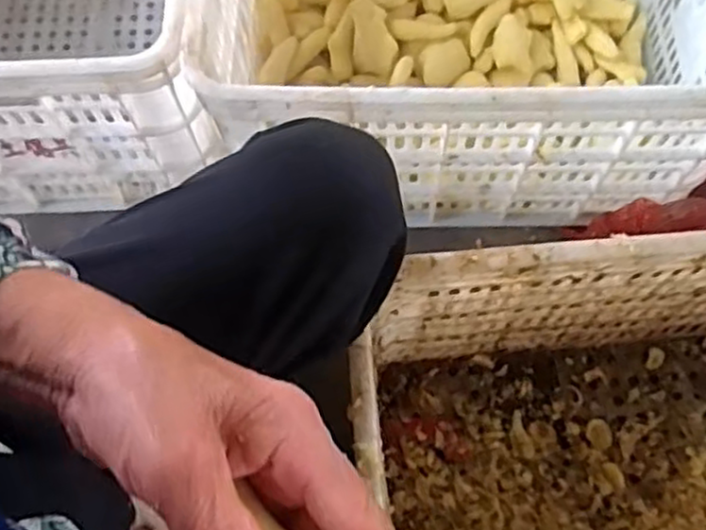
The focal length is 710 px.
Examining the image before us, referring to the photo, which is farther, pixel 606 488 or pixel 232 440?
pixel 606 488

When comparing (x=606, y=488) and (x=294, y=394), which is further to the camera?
(x=606, y=488)

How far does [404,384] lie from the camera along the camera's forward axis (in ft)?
2.490

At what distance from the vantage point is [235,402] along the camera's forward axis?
0.758 ft

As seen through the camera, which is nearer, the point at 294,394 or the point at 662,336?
the point at 294,394

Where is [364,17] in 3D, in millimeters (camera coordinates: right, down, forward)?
(15, -291, 826)

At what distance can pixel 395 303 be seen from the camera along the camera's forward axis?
1.871 feet

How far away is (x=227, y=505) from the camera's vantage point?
0.220 m

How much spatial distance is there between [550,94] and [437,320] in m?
0.219

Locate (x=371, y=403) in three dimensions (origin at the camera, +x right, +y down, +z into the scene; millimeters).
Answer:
(13, 92, 482)

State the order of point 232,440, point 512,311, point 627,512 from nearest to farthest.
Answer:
point 232,440, point 512,311, point 627,512

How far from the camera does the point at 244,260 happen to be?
0.362m

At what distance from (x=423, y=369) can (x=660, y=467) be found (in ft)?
0.840

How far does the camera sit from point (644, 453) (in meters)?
0.721

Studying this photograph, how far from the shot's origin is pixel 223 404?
0.753ft

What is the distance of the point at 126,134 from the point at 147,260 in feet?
1.211

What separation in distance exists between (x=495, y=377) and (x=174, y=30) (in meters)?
0.459

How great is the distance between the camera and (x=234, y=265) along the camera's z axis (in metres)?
0.362

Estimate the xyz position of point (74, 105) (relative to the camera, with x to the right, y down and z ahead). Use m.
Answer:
(-0.249, -0.144, 0.649)

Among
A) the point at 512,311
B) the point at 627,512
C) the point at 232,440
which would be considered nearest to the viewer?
the point at 232,440

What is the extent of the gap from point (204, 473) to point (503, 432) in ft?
1.846

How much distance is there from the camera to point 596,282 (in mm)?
565

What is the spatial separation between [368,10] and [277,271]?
55.1 cm
